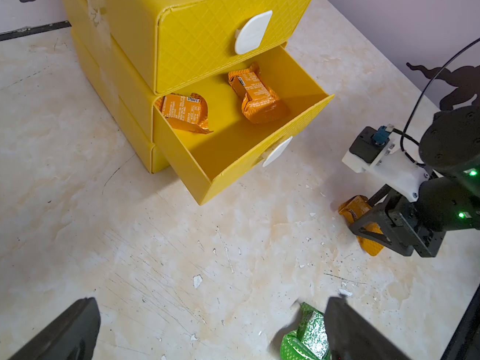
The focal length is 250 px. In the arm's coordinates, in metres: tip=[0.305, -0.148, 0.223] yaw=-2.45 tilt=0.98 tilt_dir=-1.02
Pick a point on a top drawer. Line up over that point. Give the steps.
Top drawer: at (172, 11)
Going straight down, the gripper lands at: (168, 314)
Offset right in the image ≈ -0.023 m
Offset up in the image ≈ 0.155 m
Image right, in the arm's axes = (cos(yaw), sin(yaw)) = (cos(-2.45), sin(-2.45)) = (-0.770, -0.638)
Image up, in the arm's axes = (-sin(yaw), cos(yaw)) = (0.638, -0.770)
Move = offset right · image right + offset up · image up = -0.023 · (-0.770, -0.638) + 0.155 · (0.638, -0.770) = (0.117, -0.105) m
Goal = tip + move = (0.305, -0.148) + (0.117, -0.105) = (0.422, -0.253) m
Length of the move = √(0.117² + (-0.105)²) = 0.157 m
Lined up before moving (within 0.02 m)? 0.157 ≥ 0.02, so no
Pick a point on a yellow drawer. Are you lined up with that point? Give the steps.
Yellow drawer: at (153, 159)
Going straight down, the gripper lands at: (168, 314)
Offset right in the image ≈ -0.033 m
Offset up in the image ≈ 0.156 m
Image right, in the arm's axes = (cos(yaw), sin(yaw)) = (cos(-2.45), sin(-2.45)) = (-0.770, -0.638)
Image up, in the arm's axes = (-sin(yaw), cos(yaw)) = (0.638, -0.770)
Move = offset right · image right + offset up · image up = -0.033 · (-0.770, -0.638) + 0.156 · (0.638, -0.770) = (0.125, -0.099) m
Goal = tip + move = (0.305, -0.148) + (0.125, -0.099) = (0.430, -0.247) m
Length of the move = √(0.125² + (-0.099)²) = 0.159 m
Lined up (within 0.02 m)? 0.159 ≥ 0.02, so no
